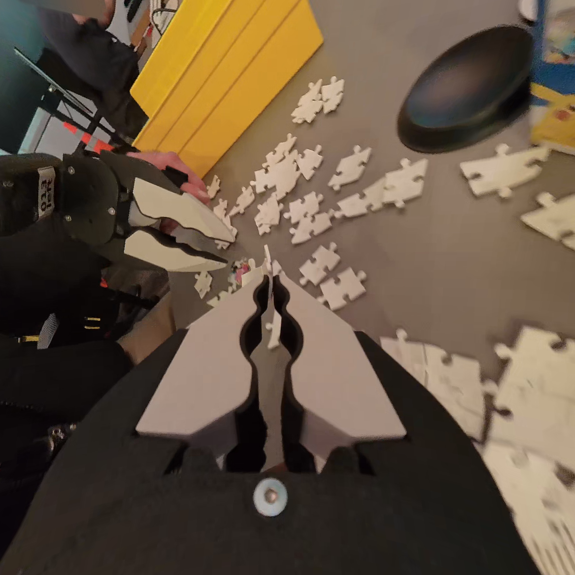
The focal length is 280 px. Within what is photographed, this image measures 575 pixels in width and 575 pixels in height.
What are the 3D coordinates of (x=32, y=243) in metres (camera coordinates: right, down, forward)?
(-0.319, -0.053, 0.333)

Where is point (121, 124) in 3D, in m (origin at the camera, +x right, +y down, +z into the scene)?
(-1.017, -0.979, 1.706)

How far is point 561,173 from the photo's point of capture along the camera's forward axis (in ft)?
0.541

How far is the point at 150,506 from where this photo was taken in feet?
0.144

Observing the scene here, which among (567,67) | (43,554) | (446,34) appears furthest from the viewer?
(446,34)

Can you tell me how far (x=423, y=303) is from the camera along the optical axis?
7.17 inches

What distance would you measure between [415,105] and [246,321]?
221 millimetres

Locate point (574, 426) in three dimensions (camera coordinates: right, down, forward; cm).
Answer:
(12.4, 6.1, 12.6)

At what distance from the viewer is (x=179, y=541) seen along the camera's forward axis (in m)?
0.040

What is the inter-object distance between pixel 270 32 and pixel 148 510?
16.53 inches

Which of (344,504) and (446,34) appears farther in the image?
(446,34)

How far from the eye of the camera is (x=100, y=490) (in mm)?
49

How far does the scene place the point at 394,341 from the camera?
18.2cm

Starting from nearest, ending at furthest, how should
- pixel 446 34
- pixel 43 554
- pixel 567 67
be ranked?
1. pixel 43 554
2. pixel 567 67
3. pixel 446 34

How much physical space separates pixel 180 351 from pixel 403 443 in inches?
2.53

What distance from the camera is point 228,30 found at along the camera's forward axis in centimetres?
30.9

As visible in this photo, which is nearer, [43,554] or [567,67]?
[43,554]

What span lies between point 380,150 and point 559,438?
220mm

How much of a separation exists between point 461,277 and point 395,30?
25.6cm

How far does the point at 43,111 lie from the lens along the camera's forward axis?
2.855 meters

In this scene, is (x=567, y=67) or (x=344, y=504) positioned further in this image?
(x=567, y=67)

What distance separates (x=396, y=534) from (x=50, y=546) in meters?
0.057

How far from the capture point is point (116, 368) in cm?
35.1
